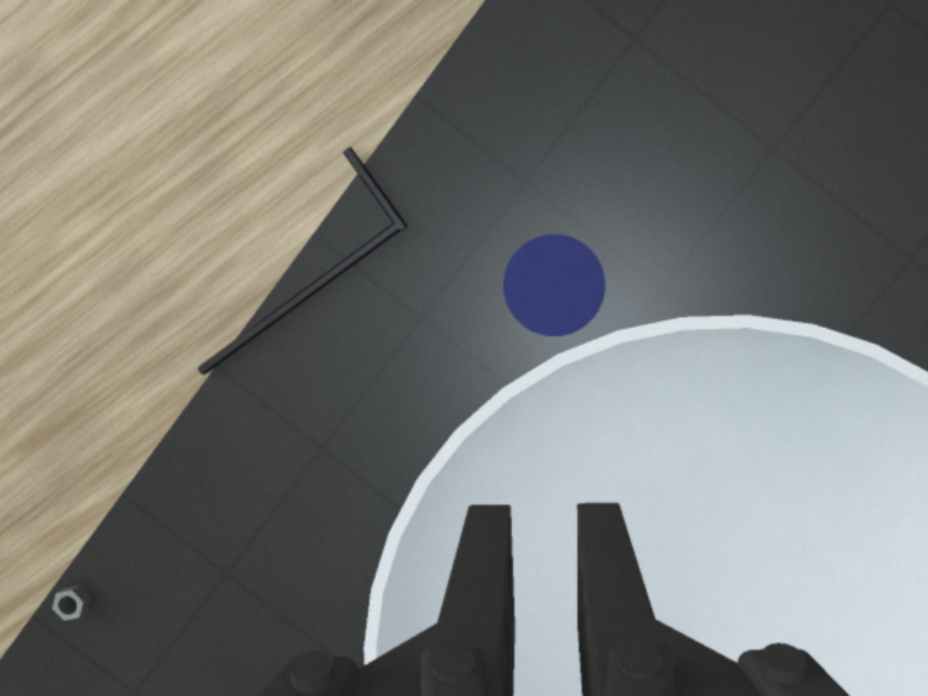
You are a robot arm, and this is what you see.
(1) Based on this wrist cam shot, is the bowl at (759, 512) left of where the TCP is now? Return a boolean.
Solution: False
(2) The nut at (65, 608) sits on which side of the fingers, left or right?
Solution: left
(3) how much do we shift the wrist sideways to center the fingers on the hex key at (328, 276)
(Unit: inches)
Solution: 2.7 left
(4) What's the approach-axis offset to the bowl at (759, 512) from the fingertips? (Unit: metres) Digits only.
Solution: 0.131
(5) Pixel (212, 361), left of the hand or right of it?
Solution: left
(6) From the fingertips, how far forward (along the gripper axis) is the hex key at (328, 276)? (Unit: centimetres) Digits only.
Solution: 15.9
